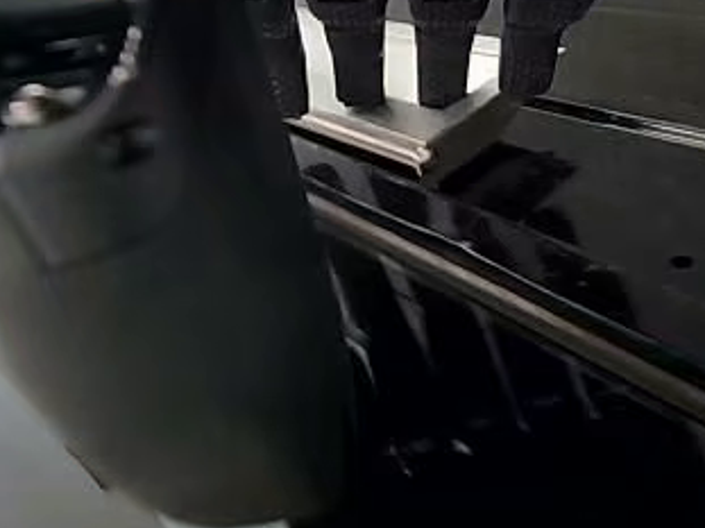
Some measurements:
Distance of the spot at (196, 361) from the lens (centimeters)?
6.6 centimeters

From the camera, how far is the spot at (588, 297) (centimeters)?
10.9 centimeters

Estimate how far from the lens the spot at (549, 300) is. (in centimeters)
11.2 centimeters

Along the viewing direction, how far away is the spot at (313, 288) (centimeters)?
7.1 centimeters

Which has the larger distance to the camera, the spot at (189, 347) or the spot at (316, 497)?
the spot at (316, 497)

